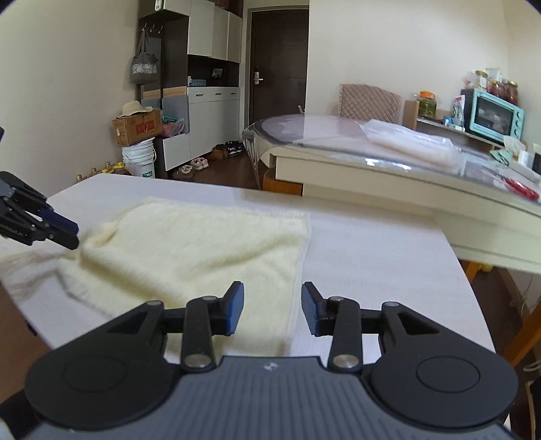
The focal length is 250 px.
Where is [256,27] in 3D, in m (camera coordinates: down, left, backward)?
(-2.783, 0.202, -2.627)

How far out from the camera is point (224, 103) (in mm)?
2780

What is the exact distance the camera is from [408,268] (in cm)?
25.5

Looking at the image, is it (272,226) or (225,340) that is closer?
(225,340)

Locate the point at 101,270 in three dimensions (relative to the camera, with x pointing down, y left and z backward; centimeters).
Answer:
(4.4, 18.7, -23.1)

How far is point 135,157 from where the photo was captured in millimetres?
1825

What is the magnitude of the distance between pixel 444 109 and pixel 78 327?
1998 millimetres

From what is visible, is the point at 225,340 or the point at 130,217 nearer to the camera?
the point at 225,340

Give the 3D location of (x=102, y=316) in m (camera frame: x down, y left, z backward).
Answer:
(0.078, 0.151, -0.179)

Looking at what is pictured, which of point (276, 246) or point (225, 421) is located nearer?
point (225, 421)

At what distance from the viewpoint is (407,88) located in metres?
1.329

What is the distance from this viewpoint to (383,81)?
4.511 ft

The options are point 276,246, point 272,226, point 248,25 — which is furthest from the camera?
point 248,25

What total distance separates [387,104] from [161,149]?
188.9 centimetres

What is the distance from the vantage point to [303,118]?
2.483 ft

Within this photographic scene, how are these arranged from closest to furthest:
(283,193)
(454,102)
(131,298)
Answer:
1. (131,298)
2. (283,193)
3. (454,102)

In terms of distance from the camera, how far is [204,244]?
287mm

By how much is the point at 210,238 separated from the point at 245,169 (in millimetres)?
2452

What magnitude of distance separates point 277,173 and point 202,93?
246.5cm

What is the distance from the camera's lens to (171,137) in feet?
6.942

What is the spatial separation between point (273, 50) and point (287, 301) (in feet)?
11.652

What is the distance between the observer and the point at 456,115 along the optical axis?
1.165 metres

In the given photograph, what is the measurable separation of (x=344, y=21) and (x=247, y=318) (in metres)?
1.948
